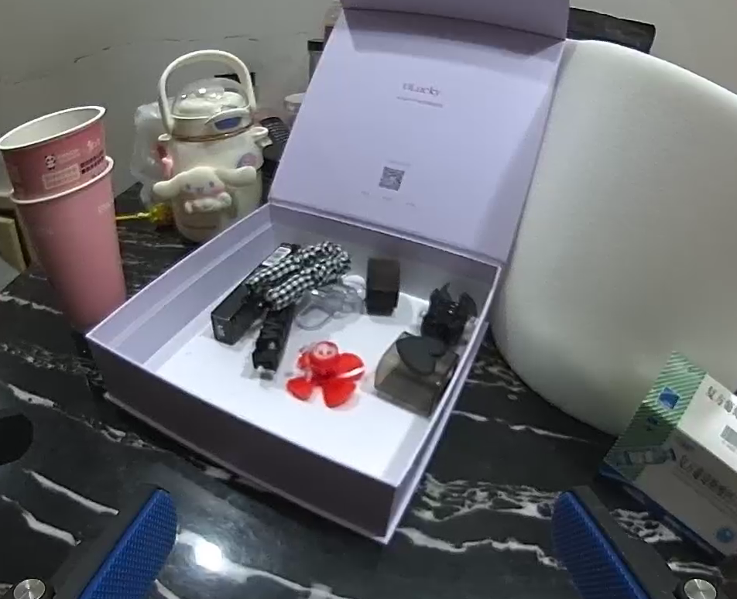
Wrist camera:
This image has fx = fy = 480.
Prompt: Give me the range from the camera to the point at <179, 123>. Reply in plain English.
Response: In this image, the depth of the point at <179, 123> is roughly 40.0 centimeters.

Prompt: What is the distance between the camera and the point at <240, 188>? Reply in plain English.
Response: The point at <240, 188> sits 43.7 centimeters from the camera.

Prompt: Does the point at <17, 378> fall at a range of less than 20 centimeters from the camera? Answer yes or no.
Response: no

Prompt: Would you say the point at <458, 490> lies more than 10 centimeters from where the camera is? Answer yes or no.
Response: yes

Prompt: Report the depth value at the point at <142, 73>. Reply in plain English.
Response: From the lens, the point at <142, 73> is about 65.0 centimeters away.

